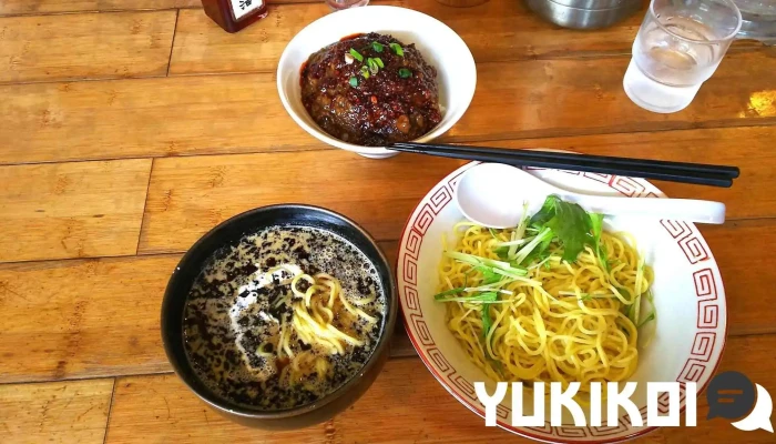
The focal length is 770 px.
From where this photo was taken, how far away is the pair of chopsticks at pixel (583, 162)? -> 19.9 inches
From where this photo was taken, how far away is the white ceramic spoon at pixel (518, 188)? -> 20.7 inches
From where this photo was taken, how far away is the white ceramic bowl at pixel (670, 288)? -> 19.1 inches
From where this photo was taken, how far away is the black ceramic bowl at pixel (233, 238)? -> 18.7 inches
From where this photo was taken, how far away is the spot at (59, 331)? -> 20.2 inches
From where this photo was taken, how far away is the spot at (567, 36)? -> 26.8 inches
